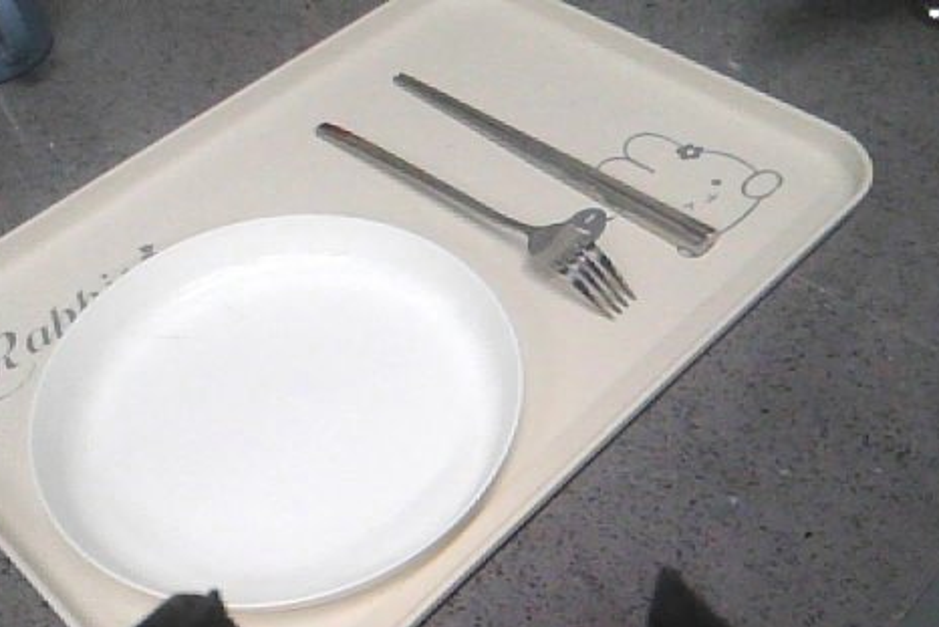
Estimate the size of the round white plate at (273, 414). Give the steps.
True size ≈ 18.1 cm
Edge pixels: (35, 412), (518, 412)
Apparent size = 518 - 35 = 483 px
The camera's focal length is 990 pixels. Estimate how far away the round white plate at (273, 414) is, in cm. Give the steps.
Depth = focal length * true size / apparent size = 990 * 18.1 / 483 = 37.1 cm
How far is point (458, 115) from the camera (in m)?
0.486
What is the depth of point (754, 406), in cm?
37.5
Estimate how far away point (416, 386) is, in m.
0.385
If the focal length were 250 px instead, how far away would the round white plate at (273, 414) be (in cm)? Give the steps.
Depth = focal length * true size / apparent size = 250 * 18.1 / 483 = 9.4 cm
